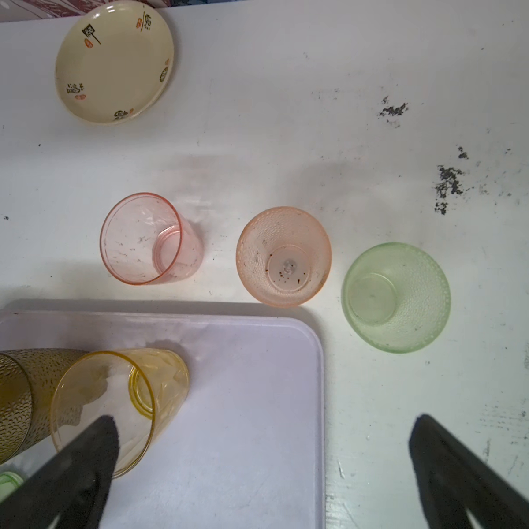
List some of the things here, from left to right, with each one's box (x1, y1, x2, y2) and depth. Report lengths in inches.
1. yellow glass cup: [49, 348, 189, 478], 11.9 in
2. beige plate: [55, 1, 174, 124], 14.4 in

